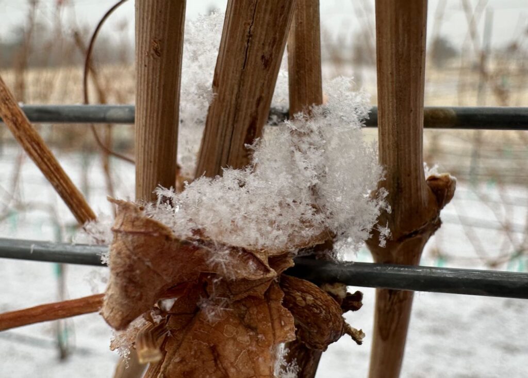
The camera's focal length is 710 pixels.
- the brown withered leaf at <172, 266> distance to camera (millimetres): 126
